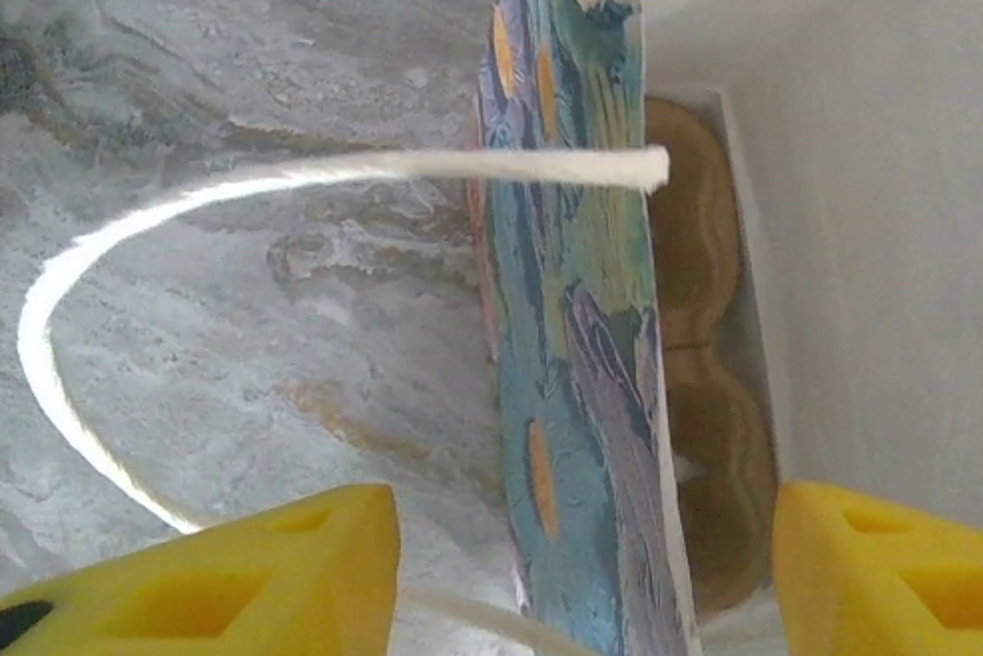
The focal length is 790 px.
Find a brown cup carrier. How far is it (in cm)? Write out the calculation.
Pixel: (720, 437)
Edges: (677, 105), (742, 601)
Size in the image = √((742 - 677)² + (601 - 105)²) = 500 px
Physical size ≈ 21.8 cm
Distance from the camera = focal length · physical size / size in the image = 790 · 21.8 / 500 = 34.4 cm
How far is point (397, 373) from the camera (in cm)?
34.8
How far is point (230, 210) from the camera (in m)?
0.346
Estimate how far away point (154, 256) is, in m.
0.337
